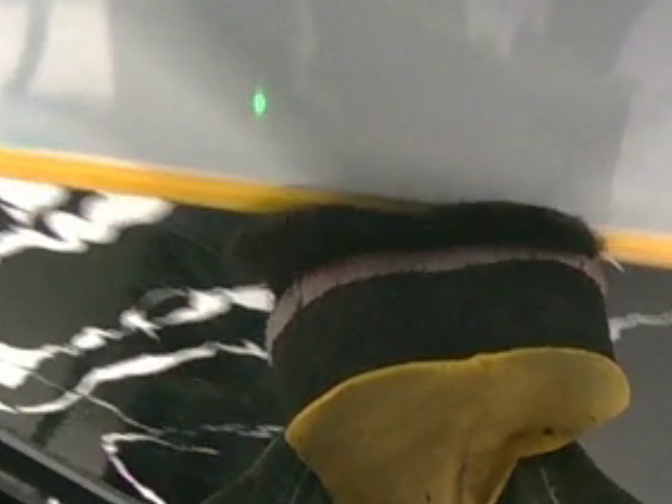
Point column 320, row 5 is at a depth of 10.7cm.
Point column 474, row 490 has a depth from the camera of 12.1cm.
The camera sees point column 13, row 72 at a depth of 12.9cm.
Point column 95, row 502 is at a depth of 25.3cm.
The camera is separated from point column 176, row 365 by 18.2cm.
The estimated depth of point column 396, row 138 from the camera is 12.0cm.
